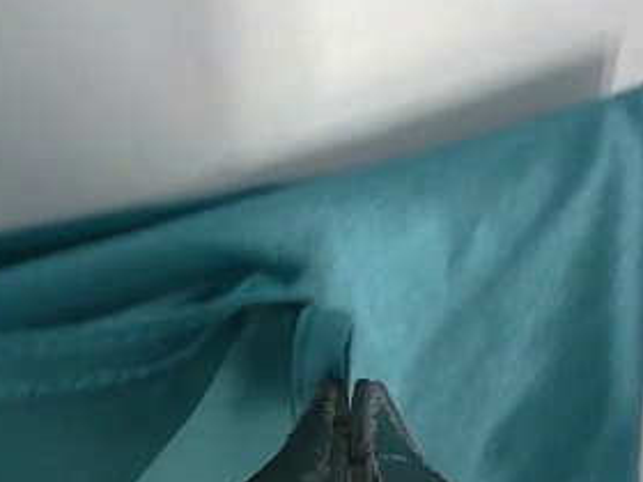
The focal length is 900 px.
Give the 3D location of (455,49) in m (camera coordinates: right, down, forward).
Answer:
(0.024, -0.034, 0.159)

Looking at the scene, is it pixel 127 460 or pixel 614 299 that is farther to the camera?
pixel 614 299

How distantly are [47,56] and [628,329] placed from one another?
131 millimetres

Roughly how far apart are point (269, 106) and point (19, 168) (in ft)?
0.13

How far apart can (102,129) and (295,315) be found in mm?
47

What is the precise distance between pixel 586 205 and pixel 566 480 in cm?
7.1

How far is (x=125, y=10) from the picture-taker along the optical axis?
5.13 inches

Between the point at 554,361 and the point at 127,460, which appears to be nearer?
the point at 127,460

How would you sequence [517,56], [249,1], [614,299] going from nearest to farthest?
1. [249,1]
2. [517,56]
3. [614,299]

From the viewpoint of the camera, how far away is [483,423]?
0.634ft

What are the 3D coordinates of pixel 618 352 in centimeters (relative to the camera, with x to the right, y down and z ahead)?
(6.5, 2.5, 19.4)

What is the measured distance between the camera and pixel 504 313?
181mm

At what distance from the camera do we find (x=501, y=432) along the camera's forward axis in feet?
0.65

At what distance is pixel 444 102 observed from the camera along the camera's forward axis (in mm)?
163

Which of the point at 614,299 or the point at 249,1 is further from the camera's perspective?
the point at 614,299

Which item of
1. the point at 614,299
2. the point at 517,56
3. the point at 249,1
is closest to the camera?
the point at 249,1

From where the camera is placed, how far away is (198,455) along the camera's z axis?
6.38 inches

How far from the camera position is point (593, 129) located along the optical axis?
0.17 metres

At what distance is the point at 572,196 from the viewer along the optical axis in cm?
17.3

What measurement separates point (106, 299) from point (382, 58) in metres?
0.06

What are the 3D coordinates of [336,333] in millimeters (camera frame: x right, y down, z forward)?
(3, 17, 162)

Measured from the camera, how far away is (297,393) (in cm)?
16.5

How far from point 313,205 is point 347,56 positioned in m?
0.03
